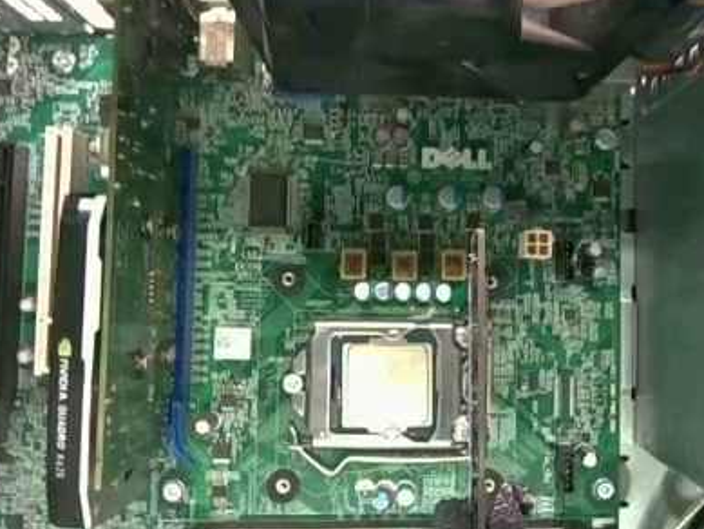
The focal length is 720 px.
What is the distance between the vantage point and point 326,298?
0.269 meters

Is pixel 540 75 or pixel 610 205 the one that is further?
pixel 610 205

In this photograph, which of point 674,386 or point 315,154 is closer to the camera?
point 674,386

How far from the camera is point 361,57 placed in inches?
7.55

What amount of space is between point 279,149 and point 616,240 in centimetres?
13.2

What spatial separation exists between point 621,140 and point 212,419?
0.620ft

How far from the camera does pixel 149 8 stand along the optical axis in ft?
0.730

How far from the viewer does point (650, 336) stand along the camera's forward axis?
0.257m

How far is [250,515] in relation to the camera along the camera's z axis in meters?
0.267

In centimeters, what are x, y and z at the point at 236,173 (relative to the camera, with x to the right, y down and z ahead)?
(-4.2, -3.4, 27.2)

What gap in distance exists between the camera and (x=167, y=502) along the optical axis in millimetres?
269

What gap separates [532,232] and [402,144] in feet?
0.191

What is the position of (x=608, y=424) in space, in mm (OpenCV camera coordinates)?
(97, 61, 263)

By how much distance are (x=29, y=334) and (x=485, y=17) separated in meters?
0.196

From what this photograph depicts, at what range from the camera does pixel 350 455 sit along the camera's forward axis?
0.264 meters

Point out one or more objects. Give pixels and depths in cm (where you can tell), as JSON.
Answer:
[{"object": "ram", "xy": [476, 350]}, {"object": "socket", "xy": [391, 384], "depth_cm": 26.1}]

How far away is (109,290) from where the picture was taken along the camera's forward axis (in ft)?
0.657

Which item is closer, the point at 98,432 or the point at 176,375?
the point at 98,432
